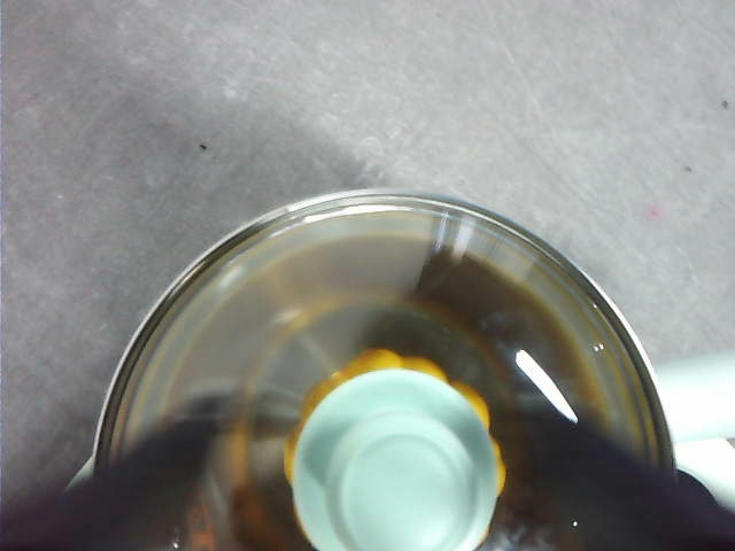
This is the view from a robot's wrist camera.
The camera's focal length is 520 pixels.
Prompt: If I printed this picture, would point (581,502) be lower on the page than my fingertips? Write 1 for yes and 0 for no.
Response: 1

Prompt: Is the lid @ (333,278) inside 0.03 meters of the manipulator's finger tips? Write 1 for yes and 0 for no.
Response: 0

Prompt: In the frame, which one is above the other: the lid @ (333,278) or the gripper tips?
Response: the lid @ (333,278)

